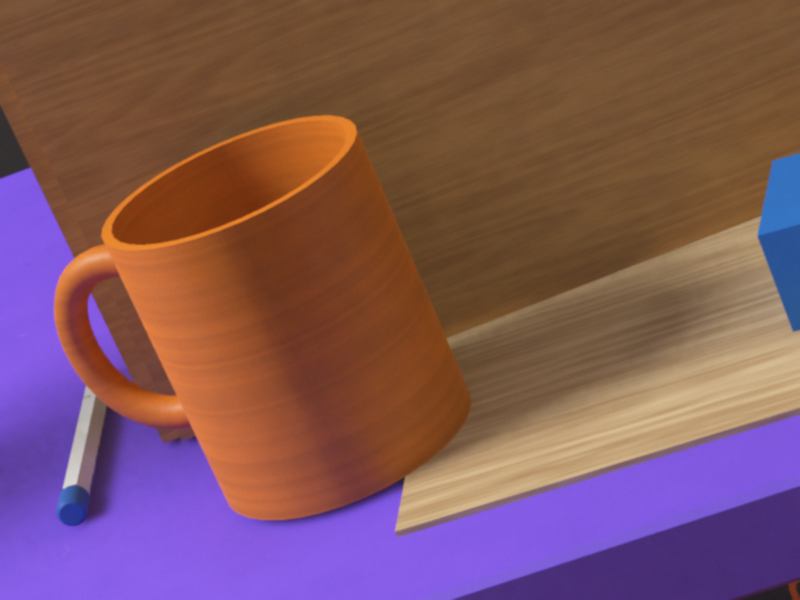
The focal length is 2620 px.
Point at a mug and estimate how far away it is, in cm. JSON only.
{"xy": [275, 320], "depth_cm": 69.6}
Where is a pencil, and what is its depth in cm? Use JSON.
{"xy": [82, 461], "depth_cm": 80.1}
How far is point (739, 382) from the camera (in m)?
0.69
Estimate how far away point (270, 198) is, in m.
0.76
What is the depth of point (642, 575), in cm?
64.8
